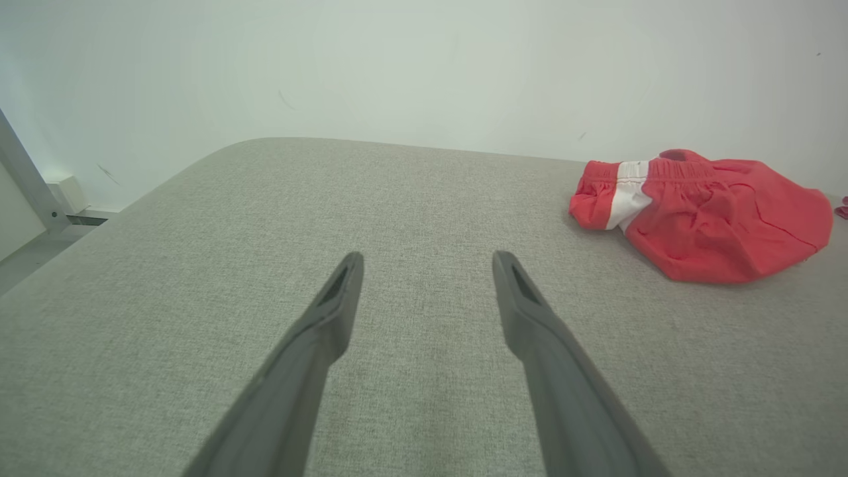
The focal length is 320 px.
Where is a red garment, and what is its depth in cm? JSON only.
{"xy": [717, 217], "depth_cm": 23.1}
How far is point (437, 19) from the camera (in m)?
0.53
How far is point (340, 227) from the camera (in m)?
0.28
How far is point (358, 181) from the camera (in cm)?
34.8
